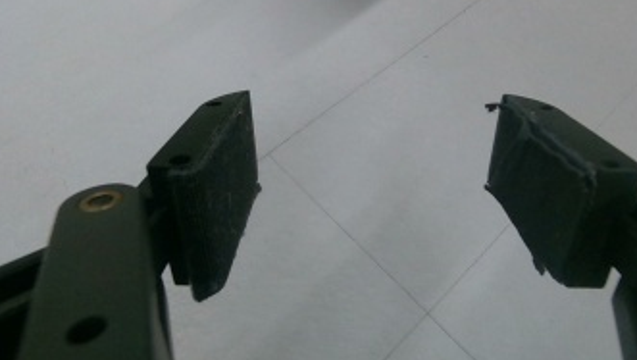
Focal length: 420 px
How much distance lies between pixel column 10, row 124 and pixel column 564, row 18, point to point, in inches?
11.3in
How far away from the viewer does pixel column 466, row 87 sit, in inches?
7.7in
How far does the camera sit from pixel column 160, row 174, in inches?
3.2in
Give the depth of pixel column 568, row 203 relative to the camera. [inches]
3.1in
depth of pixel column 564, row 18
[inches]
8.4in
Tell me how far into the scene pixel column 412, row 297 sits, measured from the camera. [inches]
5.9in
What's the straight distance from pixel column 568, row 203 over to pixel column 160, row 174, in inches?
3.2in
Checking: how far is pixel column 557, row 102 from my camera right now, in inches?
7.3in
